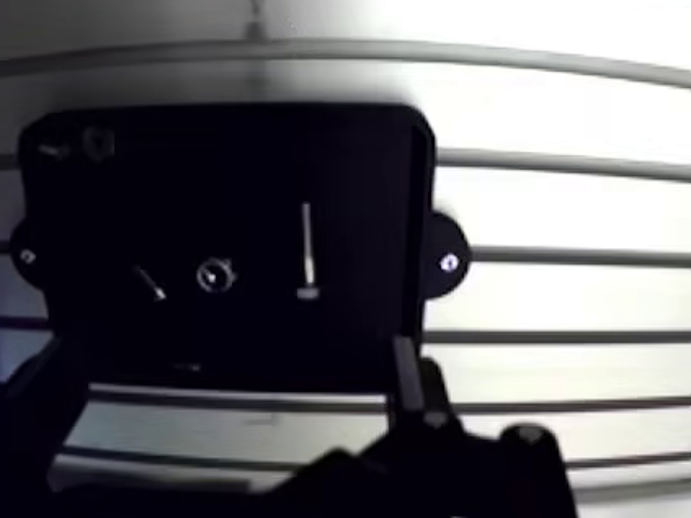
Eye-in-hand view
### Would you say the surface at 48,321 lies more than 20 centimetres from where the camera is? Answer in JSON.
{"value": true}

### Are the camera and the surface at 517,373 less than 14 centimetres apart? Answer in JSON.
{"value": false}

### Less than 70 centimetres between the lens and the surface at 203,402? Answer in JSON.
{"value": true}

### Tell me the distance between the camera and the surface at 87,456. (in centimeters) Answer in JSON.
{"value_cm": 38.2}

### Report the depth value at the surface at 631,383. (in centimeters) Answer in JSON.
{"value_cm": 34.9}

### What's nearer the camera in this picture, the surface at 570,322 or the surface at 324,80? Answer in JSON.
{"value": "surface at 324,80"}

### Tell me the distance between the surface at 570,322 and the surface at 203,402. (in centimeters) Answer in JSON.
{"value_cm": 21.6}

